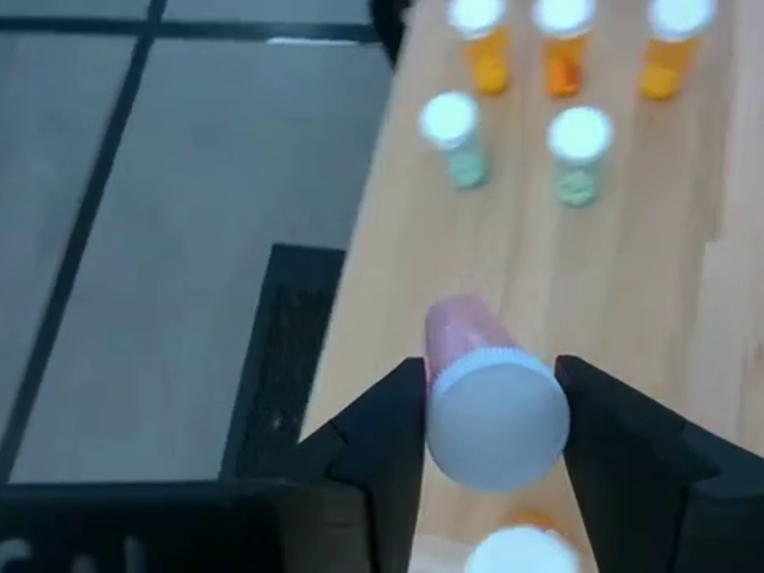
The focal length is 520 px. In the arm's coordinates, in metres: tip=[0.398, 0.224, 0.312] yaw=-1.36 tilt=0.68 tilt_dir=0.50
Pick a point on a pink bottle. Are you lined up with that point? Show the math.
Pink bottle: pixel (486, 398)
Going straight down, the gripper lands at: (490, 381)
Gap right in the image: about 0.002 m
Gap up in the image: about -0.006 m
Image right, in the arm's axes = (cos(yaw), sin(yaw)) = (cos(-1.36), sin(-1.36)) = (0.209, -0.978)
Image up, in the arm's axes = (-sin(yaw), cos(yaw)) = (0.978, 0.209)
Move = gap right * image right + gap up * image up = 0.002 * (0.209, -0.978) + (-0.006) * (0.978, 0.209) = (-0.005, -0.003) m
Goal = tip + move = (0.398, 0.224) + (-0.005, -0.003) = (0.393, 0.221) m
Length of the move = sqrt((-0.005)^2 + (-0.003)^2) = 0.006 m
Lined up (within 0.02 m)? 0.006 < 0.02, so yes
